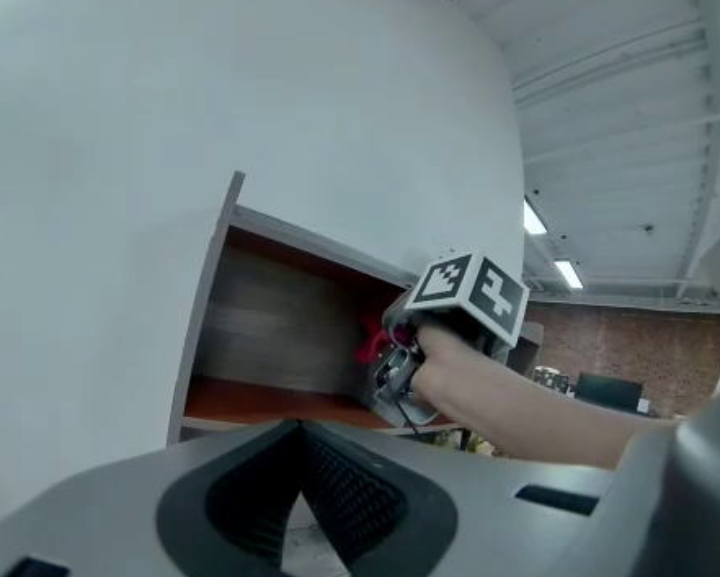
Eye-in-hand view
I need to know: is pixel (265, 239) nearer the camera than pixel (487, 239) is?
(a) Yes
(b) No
a
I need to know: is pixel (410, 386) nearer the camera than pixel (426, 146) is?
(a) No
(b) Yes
b
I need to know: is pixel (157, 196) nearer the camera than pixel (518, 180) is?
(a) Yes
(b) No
a
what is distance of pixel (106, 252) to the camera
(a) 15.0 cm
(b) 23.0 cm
b
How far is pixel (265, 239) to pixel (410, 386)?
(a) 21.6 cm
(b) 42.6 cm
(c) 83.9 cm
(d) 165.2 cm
a
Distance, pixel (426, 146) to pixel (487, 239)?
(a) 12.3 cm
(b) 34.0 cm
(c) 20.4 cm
b
